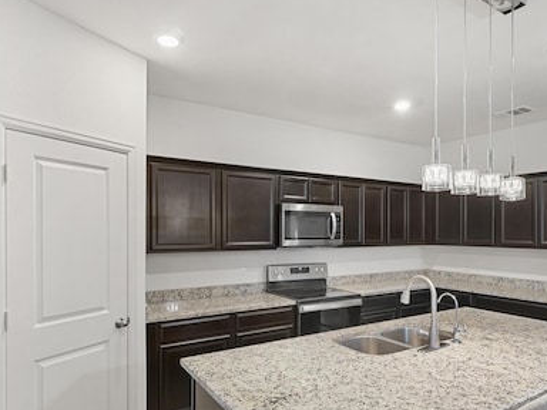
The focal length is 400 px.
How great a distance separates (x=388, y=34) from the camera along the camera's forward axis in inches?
97.5

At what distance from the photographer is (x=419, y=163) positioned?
5.51 meters

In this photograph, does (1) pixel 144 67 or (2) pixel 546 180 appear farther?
(2) pixel 546 180

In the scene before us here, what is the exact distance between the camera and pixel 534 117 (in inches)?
161

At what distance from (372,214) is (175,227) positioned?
2.28 m

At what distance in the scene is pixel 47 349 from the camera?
217 cm

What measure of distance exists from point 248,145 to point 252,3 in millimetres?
1986

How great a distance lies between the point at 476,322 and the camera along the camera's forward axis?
2.44 metres

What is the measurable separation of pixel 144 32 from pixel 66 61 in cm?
48

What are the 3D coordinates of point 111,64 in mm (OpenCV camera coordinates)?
(-1004, -866, 2624)

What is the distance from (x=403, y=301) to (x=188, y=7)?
192 cm

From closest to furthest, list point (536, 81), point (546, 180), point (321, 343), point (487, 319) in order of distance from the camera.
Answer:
1. point (321, 343)
2. point (487, 319)
3. point (536, 81)
4. point (546, 180)

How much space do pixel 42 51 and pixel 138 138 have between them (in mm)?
700

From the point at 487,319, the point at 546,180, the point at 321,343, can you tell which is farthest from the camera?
the point at 546,180

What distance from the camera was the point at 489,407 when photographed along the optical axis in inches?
48.5

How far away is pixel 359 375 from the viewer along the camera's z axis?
1.55 m

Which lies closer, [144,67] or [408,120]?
[144,67]

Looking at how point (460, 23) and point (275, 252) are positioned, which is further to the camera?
point (275, 252)

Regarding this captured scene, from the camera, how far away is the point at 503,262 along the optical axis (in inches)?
176

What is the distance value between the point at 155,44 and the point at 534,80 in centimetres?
285

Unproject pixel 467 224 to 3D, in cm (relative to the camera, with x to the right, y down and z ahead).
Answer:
(229, 24, 452)

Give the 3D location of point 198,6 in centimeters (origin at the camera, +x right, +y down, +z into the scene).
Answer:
(-39, -105, 223)

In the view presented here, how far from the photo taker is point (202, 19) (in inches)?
93.0
